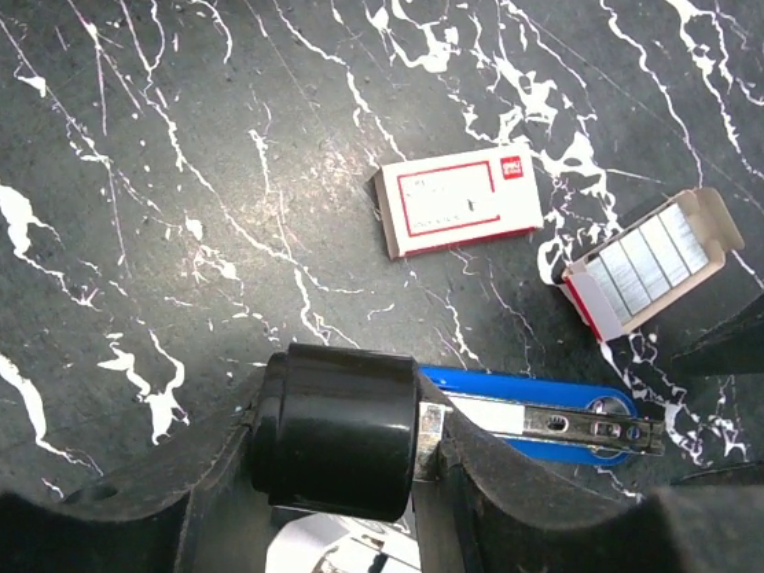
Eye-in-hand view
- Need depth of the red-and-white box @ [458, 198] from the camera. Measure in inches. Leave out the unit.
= 10.0
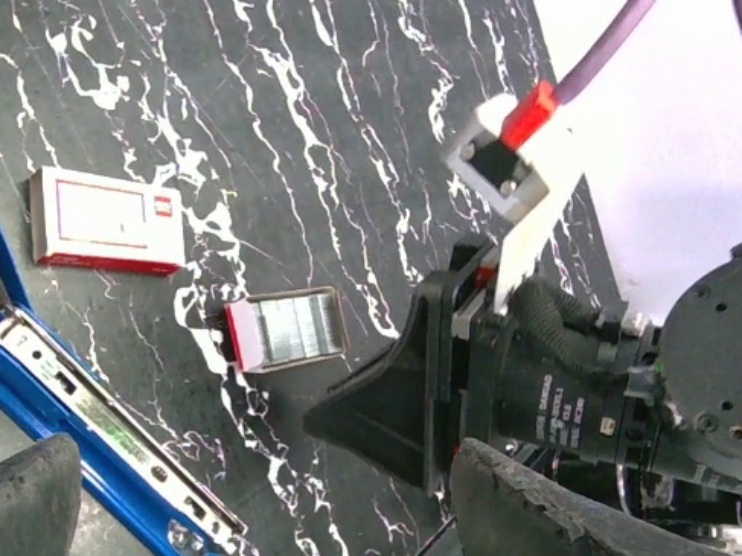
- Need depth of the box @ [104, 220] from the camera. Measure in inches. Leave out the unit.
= 11.4
